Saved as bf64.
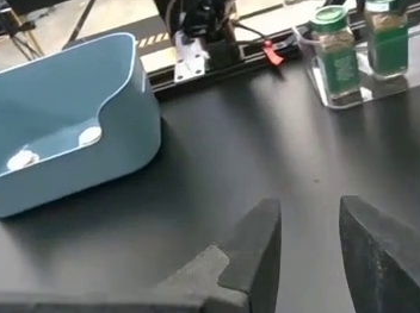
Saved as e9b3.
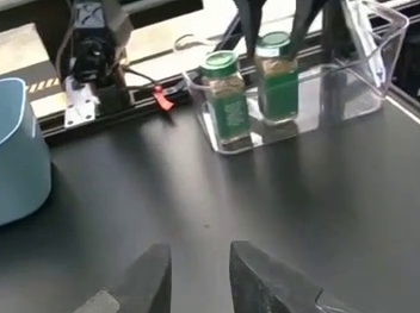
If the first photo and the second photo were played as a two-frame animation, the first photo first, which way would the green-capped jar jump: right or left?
left

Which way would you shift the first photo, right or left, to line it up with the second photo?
left

